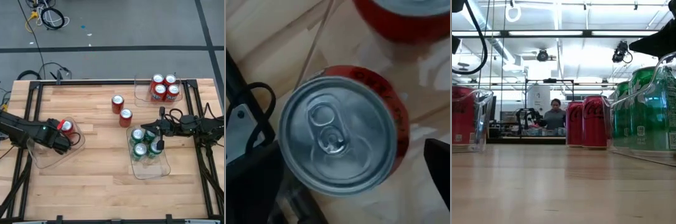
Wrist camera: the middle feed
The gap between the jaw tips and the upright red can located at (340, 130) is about 2.6 centimeters.
